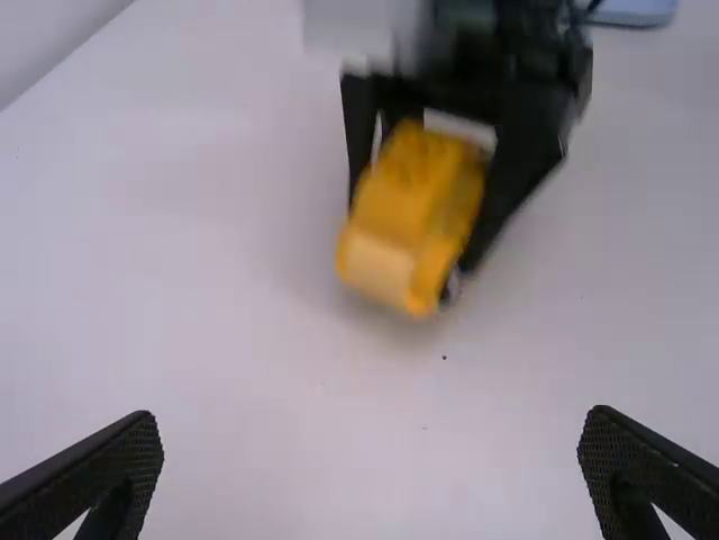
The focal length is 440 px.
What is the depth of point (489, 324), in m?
0.24
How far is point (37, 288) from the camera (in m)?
0.26
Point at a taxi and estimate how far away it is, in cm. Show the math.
Position in the image: (407, 207)
Edge pixels: (379, 301), (442, 131)
Apparent span = sqrt((442 - 379)**2 + (301 - 131)**2) = 181 px
Real span ~ 8.1 cm
Depth = focal length * real span / apparent span = 440 * 8.1 / 181 = 19.7 cm
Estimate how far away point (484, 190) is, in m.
0.19
